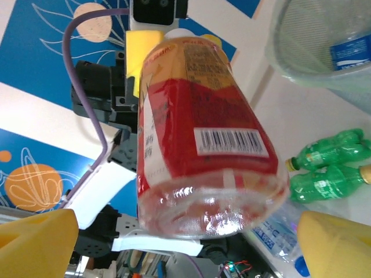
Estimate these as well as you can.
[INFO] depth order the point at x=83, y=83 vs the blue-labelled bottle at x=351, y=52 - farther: blue-labelled bottle at x=351, y=52
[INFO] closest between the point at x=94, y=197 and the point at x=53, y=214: point at x=53, y=214
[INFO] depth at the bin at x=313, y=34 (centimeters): 34.4
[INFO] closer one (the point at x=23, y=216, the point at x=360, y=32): point at x=360, y=32
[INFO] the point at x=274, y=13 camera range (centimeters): 33.8
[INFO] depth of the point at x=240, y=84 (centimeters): 82.1
